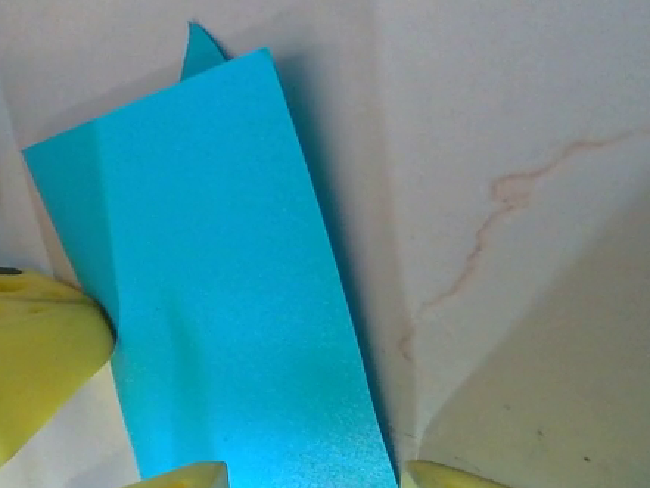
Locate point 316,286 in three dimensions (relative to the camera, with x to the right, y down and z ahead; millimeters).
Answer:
(-1, 7, 89)

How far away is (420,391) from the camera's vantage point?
82 millimetres

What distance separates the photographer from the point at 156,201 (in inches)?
4.32

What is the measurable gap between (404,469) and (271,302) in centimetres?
3.4

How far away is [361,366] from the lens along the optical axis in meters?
0.088

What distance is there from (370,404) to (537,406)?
0.028m

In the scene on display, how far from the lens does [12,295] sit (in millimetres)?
145

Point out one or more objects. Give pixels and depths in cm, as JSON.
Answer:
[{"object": "paper", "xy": [223, 313], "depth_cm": 10.8}]

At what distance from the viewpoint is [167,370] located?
132mm

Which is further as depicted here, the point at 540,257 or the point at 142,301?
the point at 142,301

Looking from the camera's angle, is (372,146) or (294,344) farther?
(294,344)

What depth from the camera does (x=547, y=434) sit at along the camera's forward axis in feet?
0.231

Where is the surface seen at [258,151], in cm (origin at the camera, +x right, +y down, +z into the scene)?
(-1.0, -1.4, 8.7)

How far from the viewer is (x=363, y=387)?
0.292 ft

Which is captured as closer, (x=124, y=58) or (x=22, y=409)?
(x=124, y=58)

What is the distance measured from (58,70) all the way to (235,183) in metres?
0.059

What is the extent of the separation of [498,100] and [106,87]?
8.1 centimetres

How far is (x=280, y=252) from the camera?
0.299 ft
